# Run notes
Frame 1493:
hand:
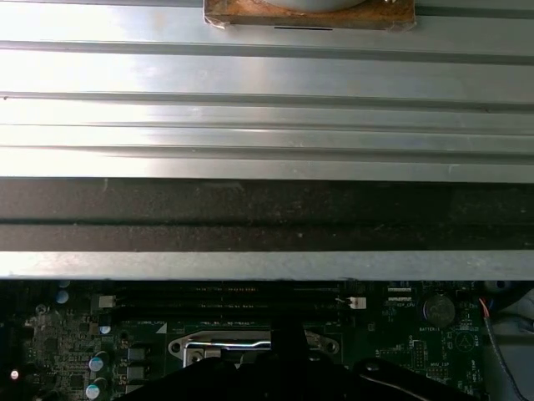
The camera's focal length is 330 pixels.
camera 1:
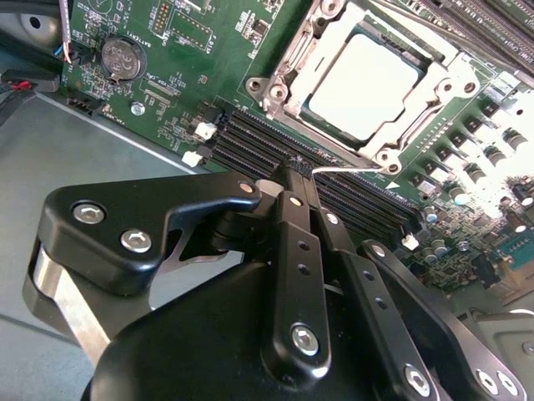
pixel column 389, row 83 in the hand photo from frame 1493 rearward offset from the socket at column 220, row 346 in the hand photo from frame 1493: 54 mm.
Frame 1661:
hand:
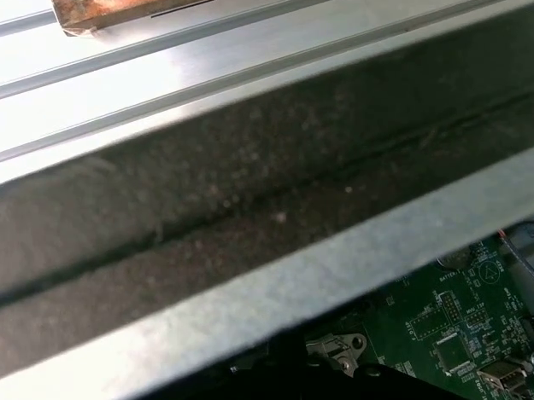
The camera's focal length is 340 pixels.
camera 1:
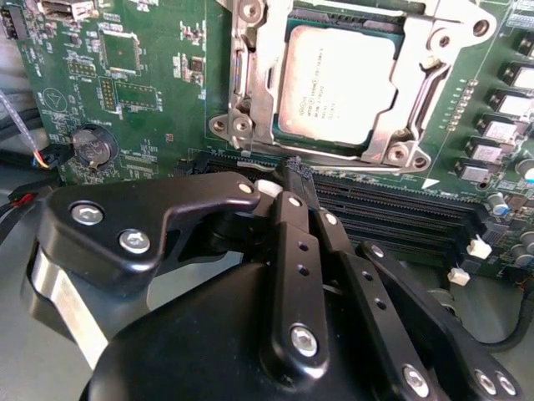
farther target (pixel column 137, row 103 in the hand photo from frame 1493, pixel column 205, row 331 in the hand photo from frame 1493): Pixel column 137, row 103 in the hand photo from frame 1493.
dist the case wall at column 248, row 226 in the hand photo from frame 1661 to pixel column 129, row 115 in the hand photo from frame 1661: 205 mm.
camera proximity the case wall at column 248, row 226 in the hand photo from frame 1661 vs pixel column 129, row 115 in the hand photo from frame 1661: The case wall at column 248, row 226 in the hand photo from frame 1661.
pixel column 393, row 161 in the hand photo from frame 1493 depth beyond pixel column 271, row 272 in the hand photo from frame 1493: 183 mm.
